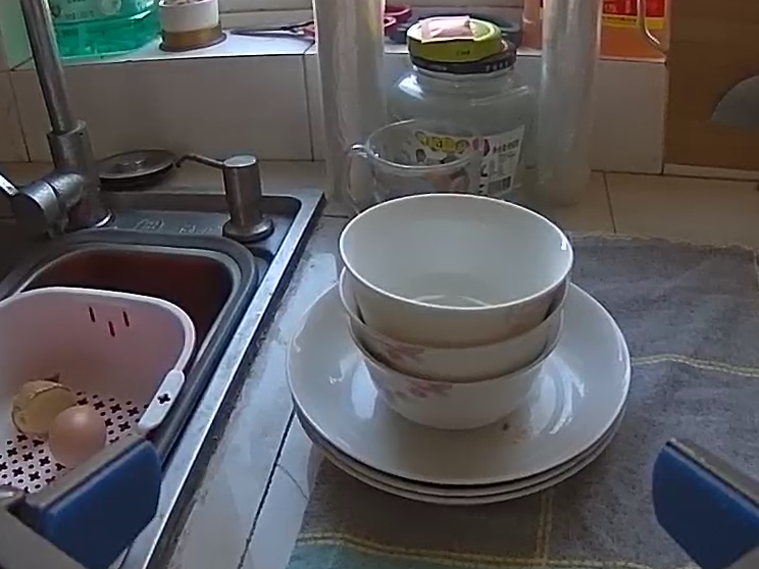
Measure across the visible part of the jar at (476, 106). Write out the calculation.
Physical size ≈ 11.2 cm
Opposite edges: (388, 100), (535, 111)
Size in pixels = √((535 - 388)² + (111 - 100)²) = 147 px
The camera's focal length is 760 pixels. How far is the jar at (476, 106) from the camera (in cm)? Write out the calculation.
Depth = focal length × physical size / size in pixels = 760 × 11.2 / 147 = 57.9 cm
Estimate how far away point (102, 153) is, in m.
0.72
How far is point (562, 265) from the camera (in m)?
0.34
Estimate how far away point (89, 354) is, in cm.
53.7
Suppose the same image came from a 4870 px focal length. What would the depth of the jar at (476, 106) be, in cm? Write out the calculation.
Depth = focal length × physical size / size in pixels = 4870 × 11.2 / 147 = 371.0 cm
